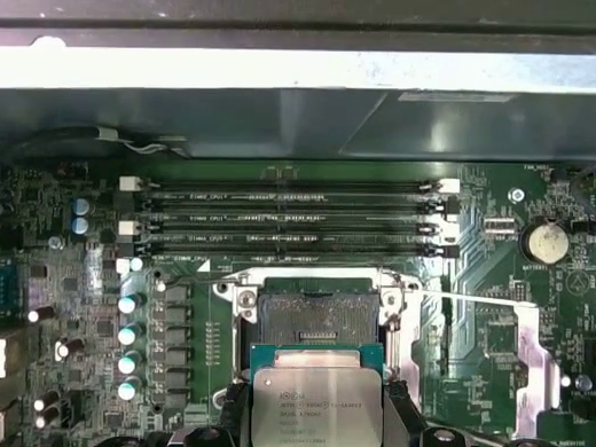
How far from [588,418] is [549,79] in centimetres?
22.0

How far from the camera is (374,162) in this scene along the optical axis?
0.226 m

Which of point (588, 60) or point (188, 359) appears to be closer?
point (588, 60)

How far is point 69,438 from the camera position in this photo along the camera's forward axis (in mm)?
221

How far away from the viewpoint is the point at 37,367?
0.221 metres

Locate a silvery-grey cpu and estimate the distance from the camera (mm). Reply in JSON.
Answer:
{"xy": [316, 409], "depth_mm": 151}

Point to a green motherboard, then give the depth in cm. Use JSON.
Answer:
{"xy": [473, 336], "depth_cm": 22.9}

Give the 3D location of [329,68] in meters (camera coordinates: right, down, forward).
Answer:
(0.005, -0.026, 0.076)

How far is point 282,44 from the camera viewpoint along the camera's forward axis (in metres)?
0.075

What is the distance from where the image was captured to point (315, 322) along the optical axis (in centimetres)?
22.3

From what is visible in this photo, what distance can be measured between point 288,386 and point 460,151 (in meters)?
0.132

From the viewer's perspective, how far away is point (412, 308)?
8.68 inches

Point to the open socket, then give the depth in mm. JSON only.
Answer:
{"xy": [310, 314], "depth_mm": 223}

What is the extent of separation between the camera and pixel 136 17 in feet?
0.240

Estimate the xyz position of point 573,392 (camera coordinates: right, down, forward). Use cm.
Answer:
(14.0, 8.6, 23.1)

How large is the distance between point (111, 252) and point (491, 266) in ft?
0.622

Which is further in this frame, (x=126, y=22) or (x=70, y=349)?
(x=70, y=349)

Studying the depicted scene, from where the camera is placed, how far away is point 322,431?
0.497 ft

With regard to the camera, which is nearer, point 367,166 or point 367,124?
point 367,124

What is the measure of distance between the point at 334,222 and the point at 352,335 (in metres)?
0.056
